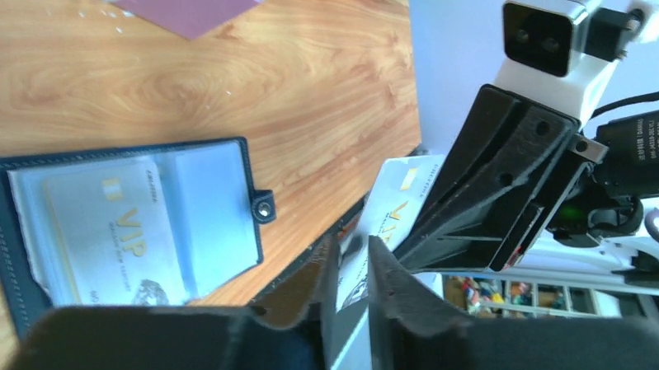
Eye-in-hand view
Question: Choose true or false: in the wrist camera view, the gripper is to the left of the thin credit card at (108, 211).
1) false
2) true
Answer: 1

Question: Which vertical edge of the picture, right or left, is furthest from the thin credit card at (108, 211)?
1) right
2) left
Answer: 1

